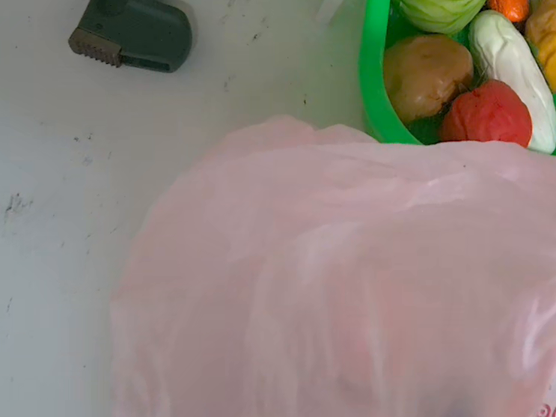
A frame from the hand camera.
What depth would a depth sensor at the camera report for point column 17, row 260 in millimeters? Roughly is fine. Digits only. 336
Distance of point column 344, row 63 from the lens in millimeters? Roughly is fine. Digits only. 392
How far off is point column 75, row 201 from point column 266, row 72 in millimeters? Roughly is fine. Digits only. 138
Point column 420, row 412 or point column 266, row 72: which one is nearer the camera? point column 420, row 412
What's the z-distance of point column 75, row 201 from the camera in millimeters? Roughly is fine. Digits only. 346
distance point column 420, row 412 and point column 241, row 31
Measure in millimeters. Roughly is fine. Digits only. 336
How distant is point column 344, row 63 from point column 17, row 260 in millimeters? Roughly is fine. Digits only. 231
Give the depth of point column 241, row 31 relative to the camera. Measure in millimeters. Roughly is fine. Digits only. 381
